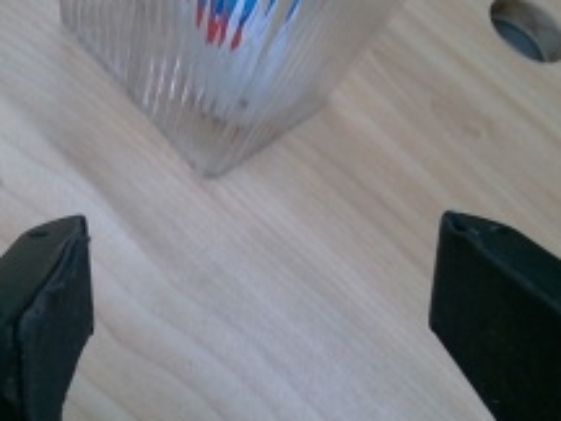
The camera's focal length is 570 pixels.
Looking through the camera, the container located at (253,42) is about 15.3 cm away.
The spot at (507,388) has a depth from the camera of 8.4 cm.
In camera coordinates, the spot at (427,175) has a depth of 25.9 cm.
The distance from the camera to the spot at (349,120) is 25.8 cm.
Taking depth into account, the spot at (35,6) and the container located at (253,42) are 12.8 cm apart.
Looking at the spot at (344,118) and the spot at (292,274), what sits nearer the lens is the spot at (292,274).
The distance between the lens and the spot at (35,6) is 22.8 cm.
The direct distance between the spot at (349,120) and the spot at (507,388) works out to 18.6 cm.
